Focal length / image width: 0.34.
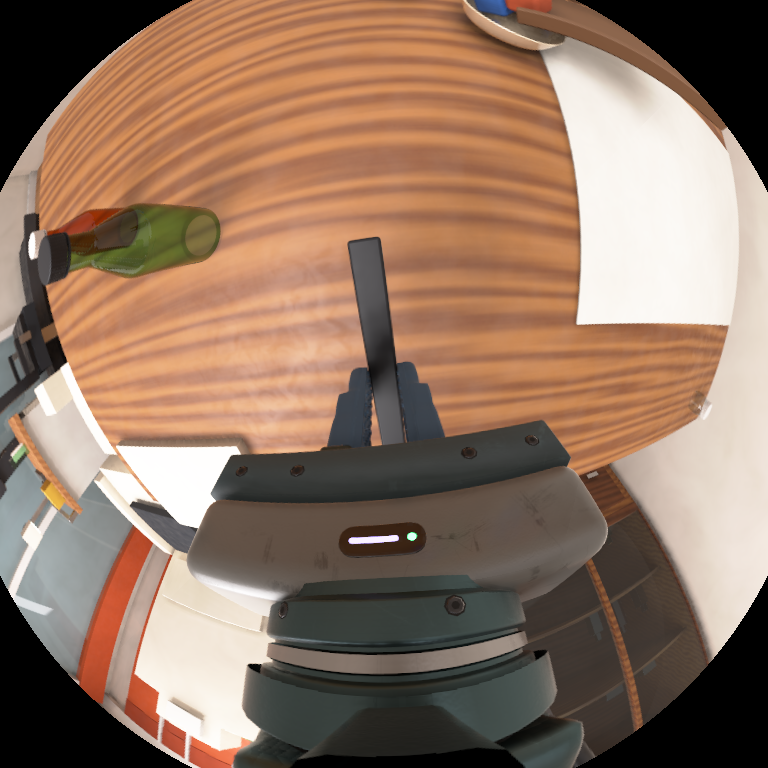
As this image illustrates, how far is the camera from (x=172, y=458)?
39.6 cm

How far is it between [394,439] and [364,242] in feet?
0.436

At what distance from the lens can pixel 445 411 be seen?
373 mm

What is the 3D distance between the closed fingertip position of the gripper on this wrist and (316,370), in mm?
194

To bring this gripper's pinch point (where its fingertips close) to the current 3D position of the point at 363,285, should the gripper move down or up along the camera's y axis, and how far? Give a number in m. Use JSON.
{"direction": "up", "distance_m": 0.050}

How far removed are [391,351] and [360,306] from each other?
0.106 ft

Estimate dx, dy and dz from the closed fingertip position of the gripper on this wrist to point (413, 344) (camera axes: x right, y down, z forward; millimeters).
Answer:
(37, -46, 157)

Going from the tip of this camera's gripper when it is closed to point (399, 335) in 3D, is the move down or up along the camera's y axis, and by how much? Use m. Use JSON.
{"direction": "up", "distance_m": 0.056}

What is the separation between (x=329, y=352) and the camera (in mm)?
324

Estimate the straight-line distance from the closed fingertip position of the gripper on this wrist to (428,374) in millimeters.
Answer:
188

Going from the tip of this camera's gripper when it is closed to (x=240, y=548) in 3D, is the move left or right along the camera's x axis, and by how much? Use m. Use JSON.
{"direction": "left", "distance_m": 0.035}

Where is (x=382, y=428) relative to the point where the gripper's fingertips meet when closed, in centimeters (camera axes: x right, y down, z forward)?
(-0.1, 3.5, 1.7)

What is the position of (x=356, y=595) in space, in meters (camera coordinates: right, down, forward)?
(-0.005, 0.037, 0.034)

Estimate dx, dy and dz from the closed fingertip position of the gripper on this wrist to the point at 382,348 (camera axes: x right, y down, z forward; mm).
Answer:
(-1, -17, -13)

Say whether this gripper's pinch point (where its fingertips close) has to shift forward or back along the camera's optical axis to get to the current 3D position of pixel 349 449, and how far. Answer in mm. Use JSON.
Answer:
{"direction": "back", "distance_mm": 86}

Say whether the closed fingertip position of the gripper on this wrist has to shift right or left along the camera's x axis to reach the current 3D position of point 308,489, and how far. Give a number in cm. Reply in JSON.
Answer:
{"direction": "left", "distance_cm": 2.1}

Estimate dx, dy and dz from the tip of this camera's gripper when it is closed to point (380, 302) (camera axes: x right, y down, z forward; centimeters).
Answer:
(-0.2, -4.1, -2.6)

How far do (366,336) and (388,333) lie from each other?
13mm

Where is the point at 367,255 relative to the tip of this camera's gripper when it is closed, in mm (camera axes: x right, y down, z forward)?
(-9, -64, -39)

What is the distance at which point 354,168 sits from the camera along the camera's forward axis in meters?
0.214
